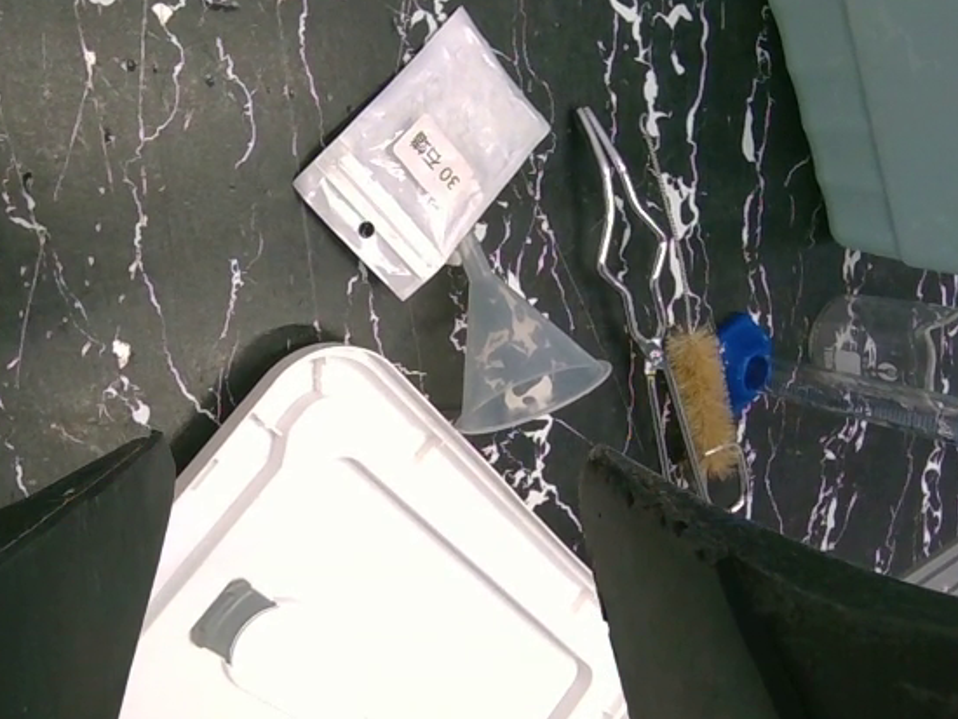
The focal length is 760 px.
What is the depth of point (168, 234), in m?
0.243
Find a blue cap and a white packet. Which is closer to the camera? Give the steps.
Blue cap: pixel (746, 347), depth ≈ 39.2 cm
White packet: pixel (403, 183), depth ≈ 26.7 cm
Compare the depths: 26.7 < 39.2
Closer to the camera: white packet
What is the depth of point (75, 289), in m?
0.232
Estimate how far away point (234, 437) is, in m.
0.252
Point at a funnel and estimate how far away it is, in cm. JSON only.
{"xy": [532, 373], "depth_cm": 33.3}
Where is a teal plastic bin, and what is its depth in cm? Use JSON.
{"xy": [957, 35], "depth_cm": 29.2}
